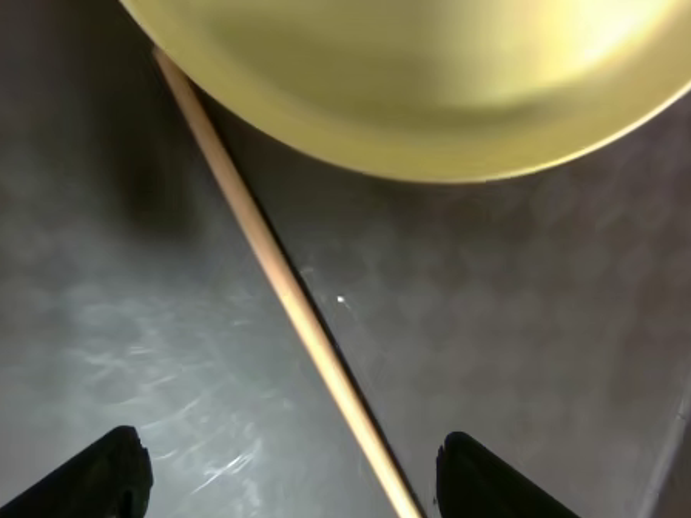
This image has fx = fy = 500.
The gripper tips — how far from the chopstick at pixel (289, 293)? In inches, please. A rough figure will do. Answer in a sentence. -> I estimate 2 inches.
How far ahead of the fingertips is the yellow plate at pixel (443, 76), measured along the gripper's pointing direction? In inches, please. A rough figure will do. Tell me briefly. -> Approx. 3 inches.
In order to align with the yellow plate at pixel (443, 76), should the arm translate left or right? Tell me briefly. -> Right for the yellow plate at pixel (443, 76).
